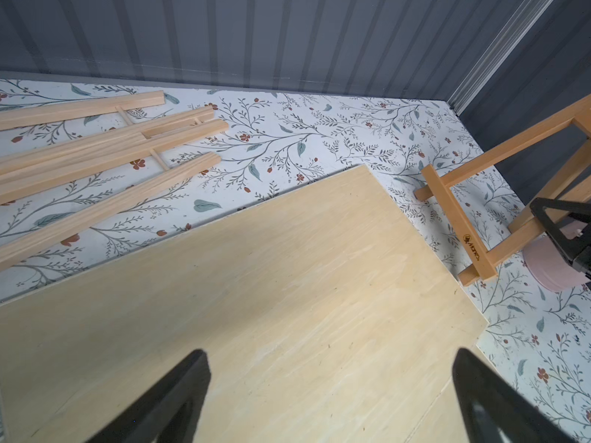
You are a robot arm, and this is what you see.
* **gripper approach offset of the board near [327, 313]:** 15.6 centimetres.
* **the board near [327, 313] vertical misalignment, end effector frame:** 14.0 centimetres down.
